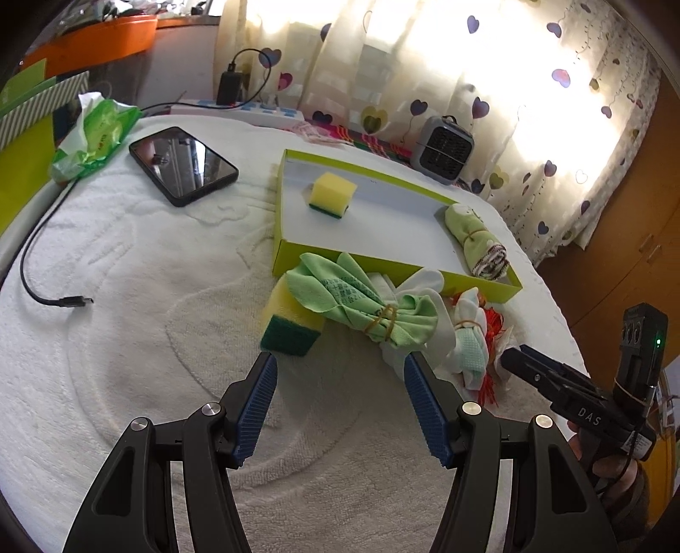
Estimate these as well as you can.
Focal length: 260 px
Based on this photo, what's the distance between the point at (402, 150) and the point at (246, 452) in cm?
Close to 65.5 cm.
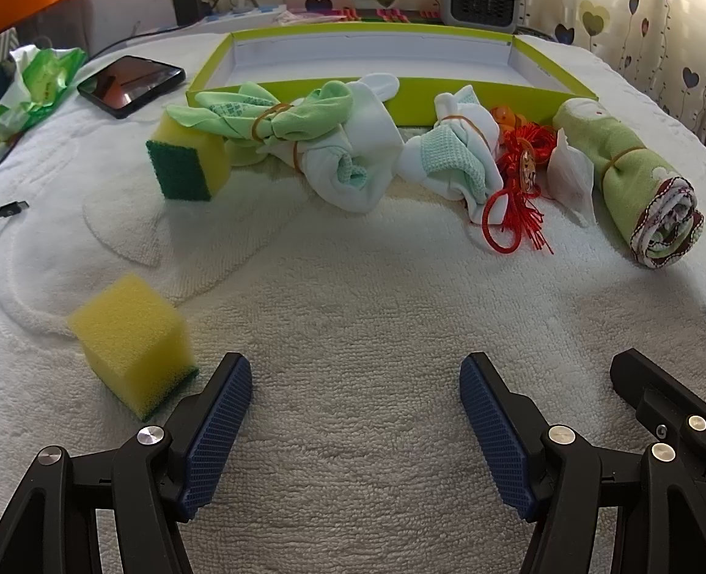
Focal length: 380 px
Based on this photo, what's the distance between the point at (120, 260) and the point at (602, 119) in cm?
Close to 25.9 cm.
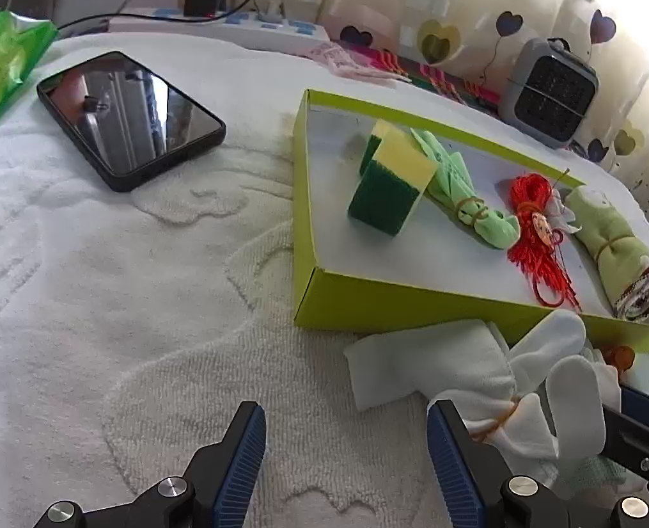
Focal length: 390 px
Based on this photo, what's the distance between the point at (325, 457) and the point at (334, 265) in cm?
Close to 8.5 cm.
